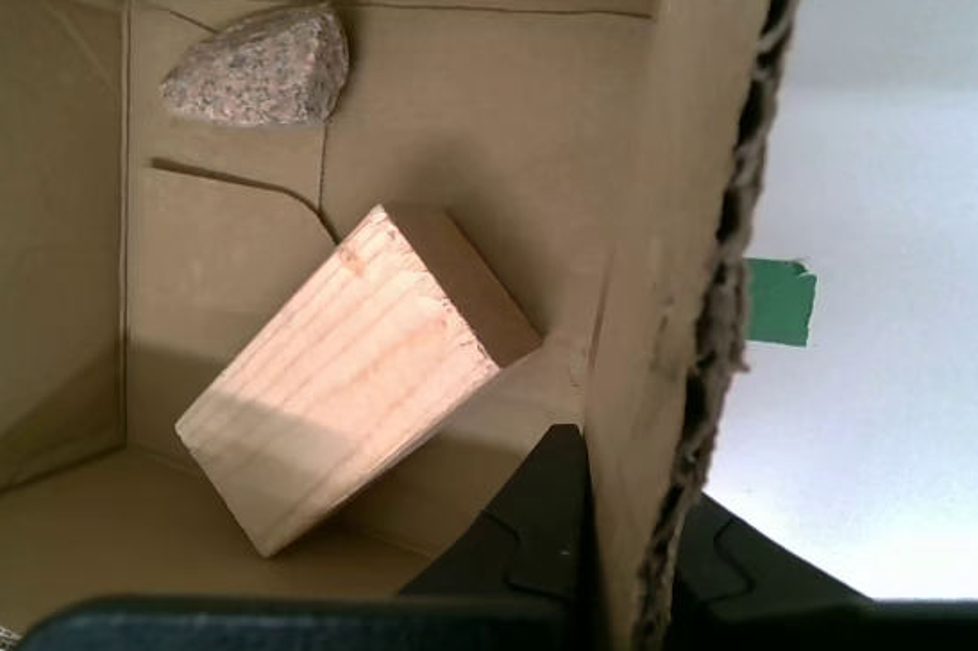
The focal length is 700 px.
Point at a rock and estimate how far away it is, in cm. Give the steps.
Location: (272, 70)
Edges: (161, 93), (347, 56)
Size in the image = sqrt((347 - 161)^2 + (93 - 56)^2) = 190 px
True size: about 6.7 cm
Depth = focal length * true size / size in the image = 700 * 6.7 / 190 = 24.7 cm
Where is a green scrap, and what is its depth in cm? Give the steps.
Location: (782, 281)
Edges: (776, 343), (781, 262)
Size in the image = sqrt((781 - 776)^2 + (343 - 262)^2) = 81 px
True size: about 2.5 cm
Depth = focal length * true size / size in the image = 700 * 2.5 / 81 = 21.6 cm
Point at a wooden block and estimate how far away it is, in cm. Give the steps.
Location: (403, 324)
Edges: (288, 303), (408, 451)
Size in the image = sqrt((408 - 288)^2 + (451 - 303)^2) = 191 px
True size: about 6.1 cm
Depth = focal length * true size / size in the image = 700 * 6.1 / 191 = 22.4 cm
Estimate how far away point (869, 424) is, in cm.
21.2
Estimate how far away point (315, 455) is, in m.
0.233
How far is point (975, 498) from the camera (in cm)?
20.6
